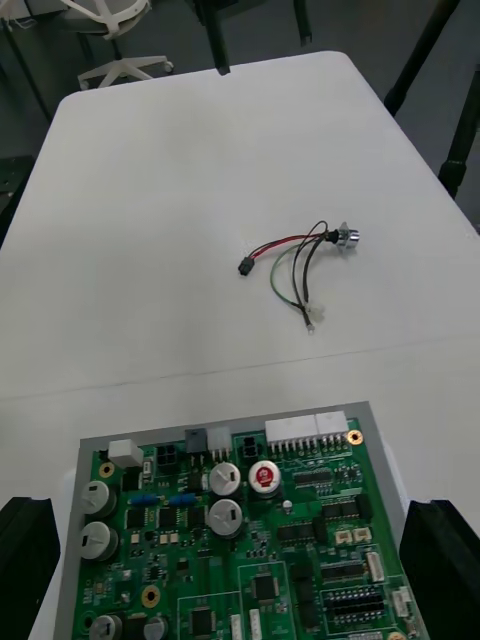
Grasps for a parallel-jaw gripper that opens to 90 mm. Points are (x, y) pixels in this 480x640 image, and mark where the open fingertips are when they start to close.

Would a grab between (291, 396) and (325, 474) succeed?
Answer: Yes

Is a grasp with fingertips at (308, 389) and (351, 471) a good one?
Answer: Yes

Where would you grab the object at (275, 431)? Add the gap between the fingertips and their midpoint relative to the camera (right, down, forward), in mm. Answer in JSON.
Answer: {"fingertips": [[284, 405], [303, 466]], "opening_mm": 40, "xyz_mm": [36, 70, 243]}

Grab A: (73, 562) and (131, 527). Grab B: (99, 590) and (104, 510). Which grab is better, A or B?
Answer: A

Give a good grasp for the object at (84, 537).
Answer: [[55, 556], [150, 526]]

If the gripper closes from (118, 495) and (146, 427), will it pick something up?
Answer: Yes

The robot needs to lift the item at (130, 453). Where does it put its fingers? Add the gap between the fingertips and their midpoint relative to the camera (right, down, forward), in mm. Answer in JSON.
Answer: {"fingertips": [[124, 490], [147, 432]], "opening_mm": 36, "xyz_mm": [-61, 86, 242]}

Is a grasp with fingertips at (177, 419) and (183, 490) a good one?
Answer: Yes

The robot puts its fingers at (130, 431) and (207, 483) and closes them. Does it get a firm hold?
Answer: No

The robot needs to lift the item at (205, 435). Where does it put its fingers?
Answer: [[184, 422], [189, 483]]

